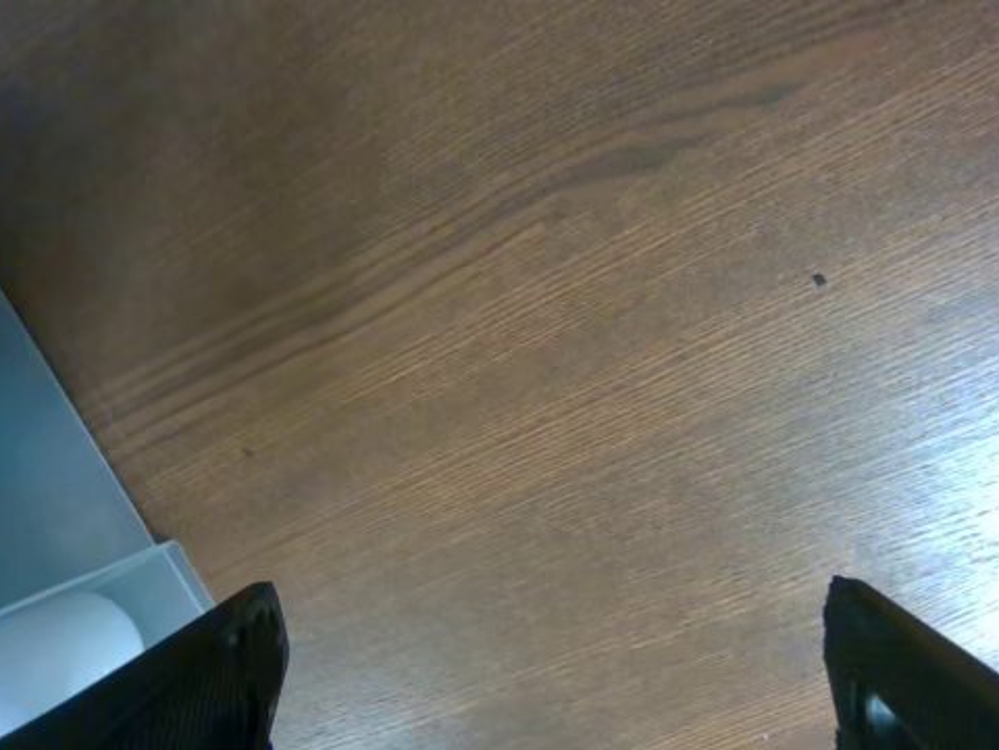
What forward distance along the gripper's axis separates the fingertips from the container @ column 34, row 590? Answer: 7.5 inches
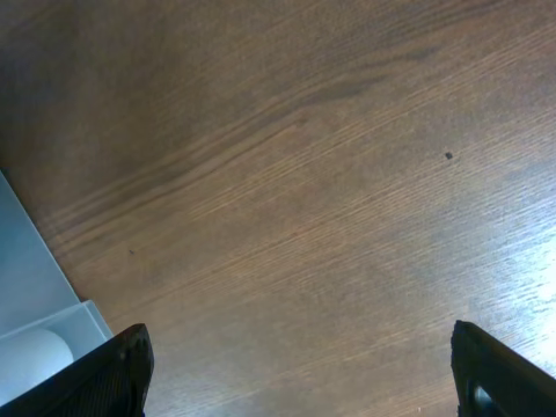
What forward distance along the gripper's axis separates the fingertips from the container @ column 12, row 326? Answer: 7.5 inches
